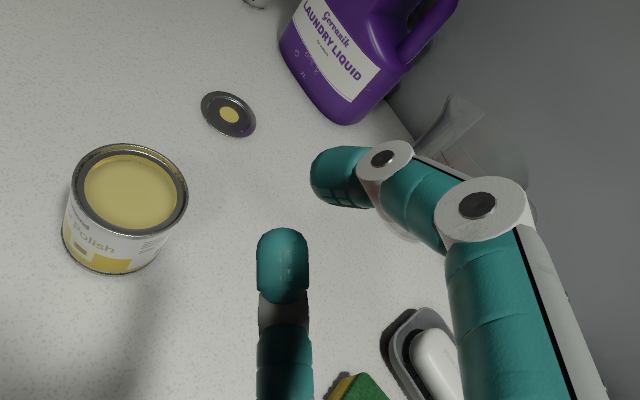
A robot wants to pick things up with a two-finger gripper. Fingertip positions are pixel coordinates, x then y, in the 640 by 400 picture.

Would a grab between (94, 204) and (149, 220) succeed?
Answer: No

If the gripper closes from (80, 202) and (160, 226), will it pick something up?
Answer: No

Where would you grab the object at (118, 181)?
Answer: [[55, 192], [181, 235]]

